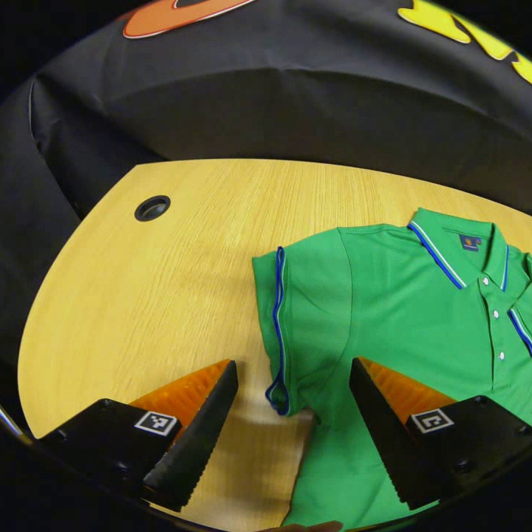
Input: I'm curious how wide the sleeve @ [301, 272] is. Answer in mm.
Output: I'd estimate 73 mm.
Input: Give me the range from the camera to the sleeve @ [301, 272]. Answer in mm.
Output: It's roughly 211 mm from the lens.
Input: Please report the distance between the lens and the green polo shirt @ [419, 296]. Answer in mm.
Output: Somewhere near 200 mm.
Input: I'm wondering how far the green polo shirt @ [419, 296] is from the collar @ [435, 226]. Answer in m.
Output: Around 0.113 m.
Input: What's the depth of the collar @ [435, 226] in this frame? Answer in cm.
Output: I'd estimate 24.7 cm.
